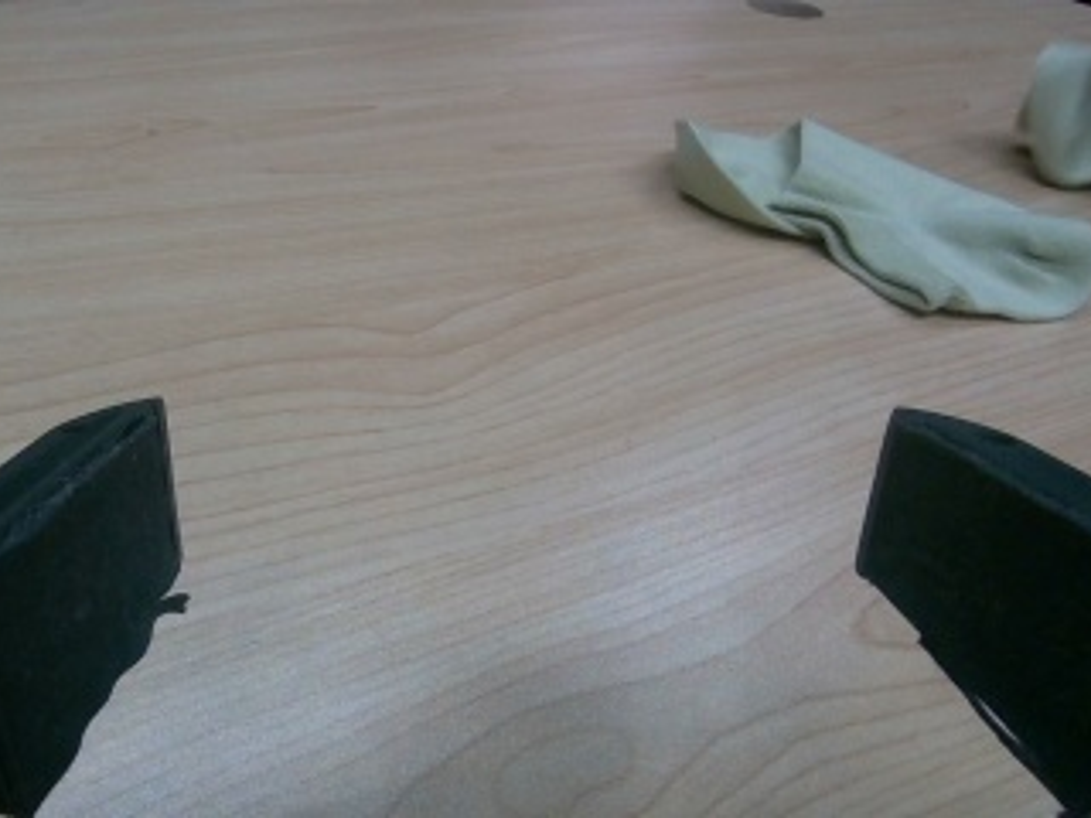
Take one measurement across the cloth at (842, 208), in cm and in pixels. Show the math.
True size ≈ 13.5 cm
Edge pixels: (678, 147), (1084, 298)
Apparent size = √((1084 − 678)² + (298 − 147)²) = 433 px
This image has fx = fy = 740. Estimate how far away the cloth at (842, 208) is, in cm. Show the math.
Depth = focal length × true size / apparent size = 740 × 13.5 / 433 = 23.1 cm
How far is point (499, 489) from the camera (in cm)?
16.7
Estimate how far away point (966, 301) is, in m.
0.225
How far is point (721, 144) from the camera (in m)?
0.294
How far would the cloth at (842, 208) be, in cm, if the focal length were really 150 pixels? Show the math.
Depth = focal length × true size / apparent size = 150 × 13.5 / 433 = 4.7 cm
